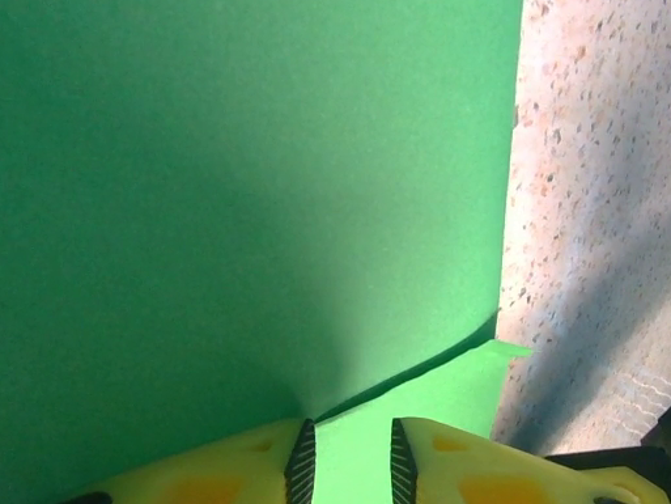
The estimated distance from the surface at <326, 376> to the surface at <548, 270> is 0.084 metres.
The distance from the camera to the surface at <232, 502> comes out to 0.063 metres.
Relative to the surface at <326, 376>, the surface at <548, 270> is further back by 0.053 metres.
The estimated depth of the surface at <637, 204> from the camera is 0.181 metres.
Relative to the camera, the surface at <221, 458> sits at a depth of 0.073 metres.
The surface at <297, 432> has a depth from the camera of 0.082 metres.
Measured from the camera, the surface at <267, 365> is 0.082 metres away.
